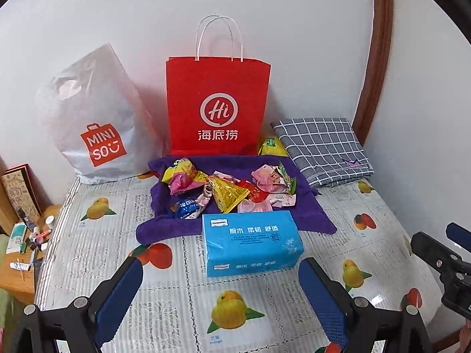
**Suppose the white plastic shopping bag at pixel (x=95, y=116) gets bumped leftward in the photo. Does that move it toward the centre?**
no

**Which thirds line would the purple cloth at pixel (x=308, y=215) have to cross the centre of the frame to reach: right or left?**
left

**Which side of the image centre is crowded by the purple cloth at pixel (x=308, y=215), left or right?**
right

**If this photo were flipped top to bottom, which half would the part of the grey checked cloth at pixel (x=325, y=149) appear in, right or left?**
right

